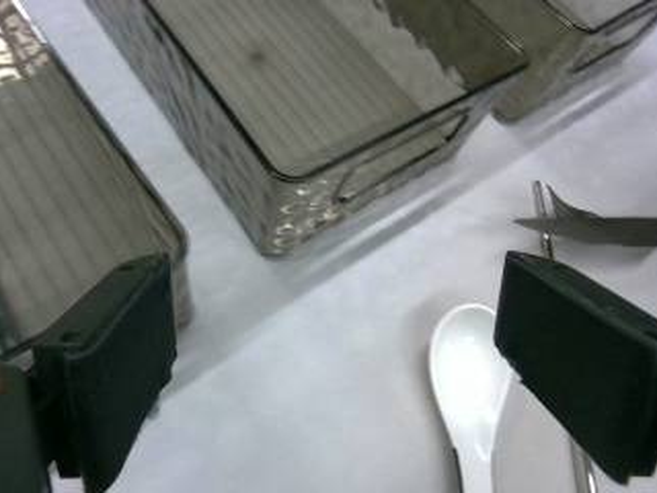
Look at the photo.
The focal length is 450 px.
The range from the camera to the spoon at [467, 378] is 23 cm.
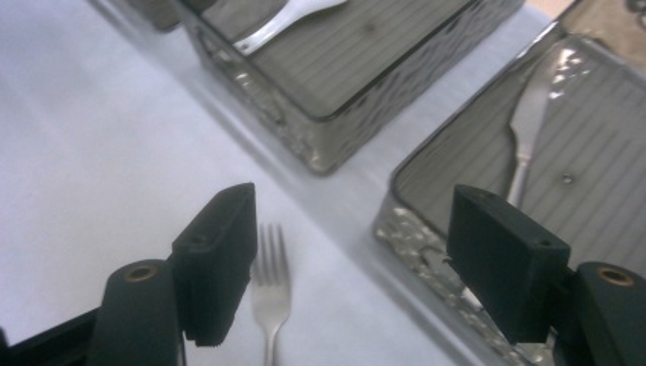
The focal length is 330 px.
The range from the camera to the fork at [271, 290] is 21 cm.
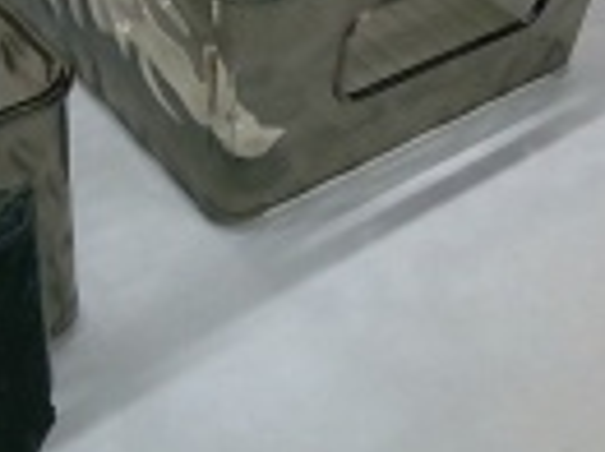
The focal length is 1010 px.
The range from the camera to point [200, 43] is 24 cm.
